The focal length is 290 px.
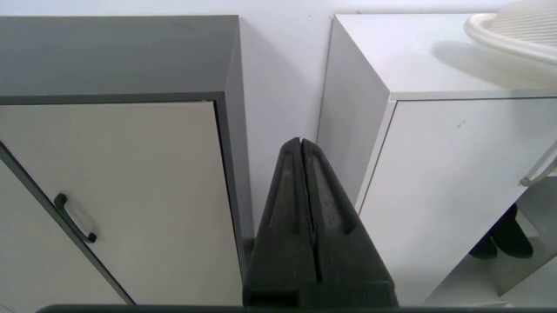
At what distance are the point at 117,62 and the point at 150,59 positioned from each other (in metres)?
0.042

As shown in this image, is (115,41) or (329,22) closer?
(115,41)

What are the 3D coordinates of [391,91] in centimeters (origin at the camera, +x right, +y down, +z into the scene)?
(12.8, -7.8, 32.2)

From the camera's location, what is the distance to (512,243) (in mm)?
688

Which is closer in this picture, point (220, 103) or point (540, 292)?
point (220, 103)

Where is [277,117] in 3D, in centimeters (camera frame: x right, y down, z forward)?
(-0.2, -10.9, 72.8)

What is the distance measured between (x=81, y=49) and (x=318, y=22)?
41.7cm

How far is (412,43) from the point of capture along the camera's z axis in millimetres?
423

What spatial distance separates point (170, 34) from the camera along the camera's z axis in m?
0.445

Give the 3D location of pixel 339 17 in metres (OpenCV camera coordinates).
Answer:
(0.117, -0.271, 0.538)

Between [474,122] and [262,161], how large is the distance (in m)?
0.556

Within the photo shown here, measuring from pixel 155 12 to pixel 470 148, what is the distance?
0.558m

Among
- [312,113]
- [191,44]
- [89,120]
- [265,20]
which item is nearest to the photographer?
[89,120]

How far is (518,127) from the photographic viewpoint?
362mm

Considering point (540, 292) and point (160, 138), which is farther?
point (540, 292)

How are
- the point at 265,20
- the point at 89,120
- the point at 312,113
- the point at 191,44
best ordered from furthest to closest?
the point at 312,113, the point at 265,20, the point at 191,44, the point at 89,120

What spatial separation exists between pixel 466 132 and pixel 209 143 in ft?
1.071

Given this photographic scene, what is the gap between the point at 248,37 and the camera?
0.592m

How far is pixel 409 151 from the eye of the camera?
38.0cm

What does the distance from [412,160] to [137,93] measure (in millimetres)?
354

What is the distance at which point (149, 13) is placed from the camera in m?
0.512

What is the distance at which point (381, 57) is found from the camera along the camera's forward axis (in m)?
0.388

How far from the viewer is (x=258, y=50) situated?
616 mm
